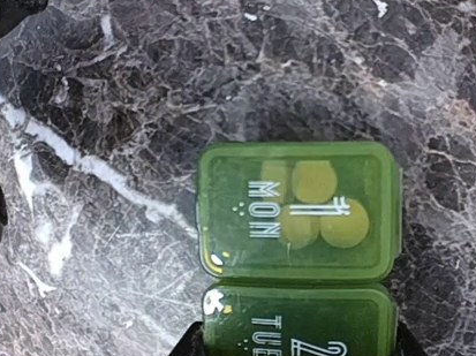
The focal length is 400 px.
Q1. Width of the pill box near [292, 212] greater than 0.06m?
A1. Nope.

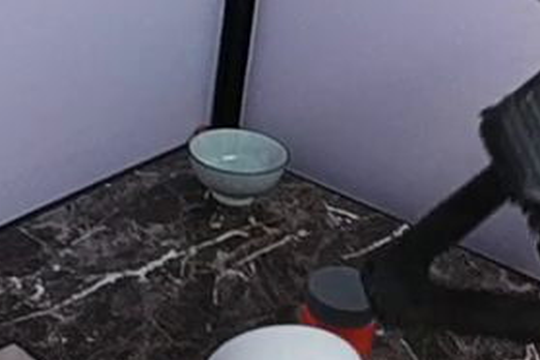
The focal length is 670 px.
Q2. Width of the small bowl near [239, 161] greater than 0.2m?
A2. Nope.

